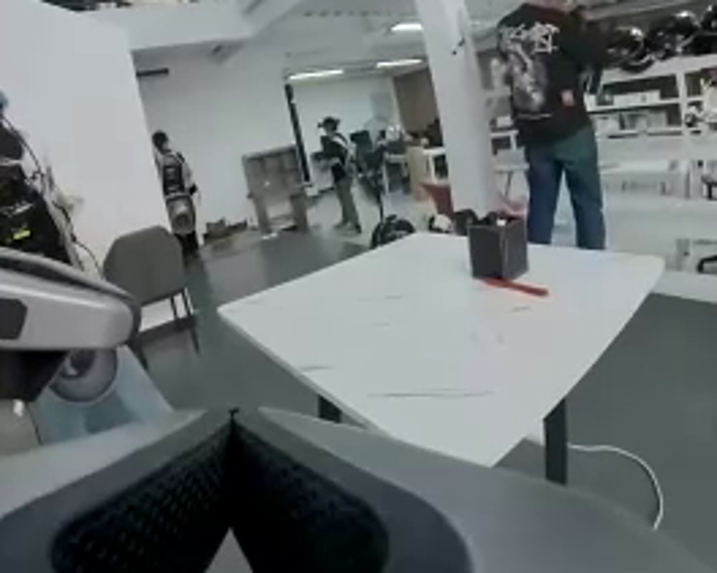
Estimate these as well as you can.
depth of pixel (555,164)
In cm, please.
Approximately 209 cm.
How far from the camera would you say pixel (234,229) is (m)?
Approximately 4.95 m.
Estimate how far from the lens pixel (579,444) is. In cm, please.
Approximately 140 cm.
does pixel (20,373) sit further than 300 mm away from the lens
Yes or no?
No.
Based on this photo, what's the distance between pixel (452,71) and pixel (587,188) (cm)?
Approximately 112 cm.
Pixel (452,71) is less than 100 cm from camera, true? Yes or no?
No.
